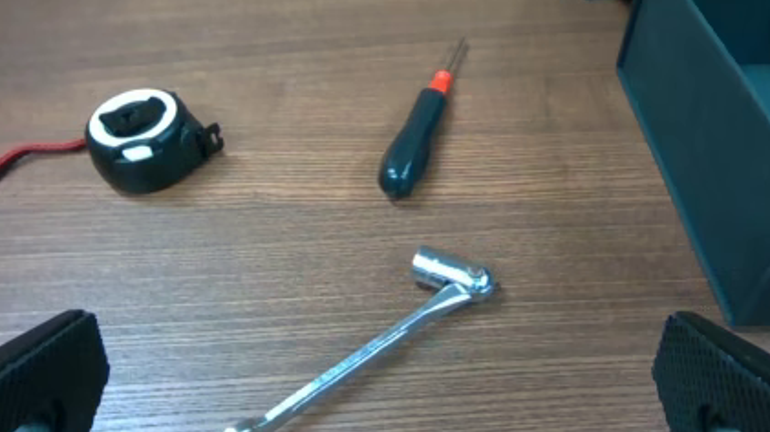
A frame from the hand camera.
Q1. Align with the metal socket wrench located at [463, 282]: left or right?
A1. right

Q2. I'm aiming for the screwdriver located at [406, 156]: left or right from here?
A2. right

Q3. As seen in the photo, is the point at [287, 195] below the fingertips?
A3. Nope

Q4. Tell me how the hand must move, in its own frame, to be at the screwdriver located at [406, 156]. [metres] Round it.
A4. right: 0.01, down: 0.07, forward: 0.19

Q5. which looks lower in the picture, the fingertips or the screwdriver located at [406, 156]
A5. The fingertips

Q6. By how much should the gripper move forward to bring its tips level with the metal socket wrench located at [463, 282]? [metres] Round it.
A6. 0.12

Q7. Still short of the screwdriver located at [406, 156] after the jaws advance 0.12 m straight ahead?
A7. Yep

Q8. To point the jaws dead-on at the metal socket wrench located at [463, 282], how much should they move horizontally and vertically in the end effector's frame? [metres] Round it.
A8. right: 0.03, down: 0.09

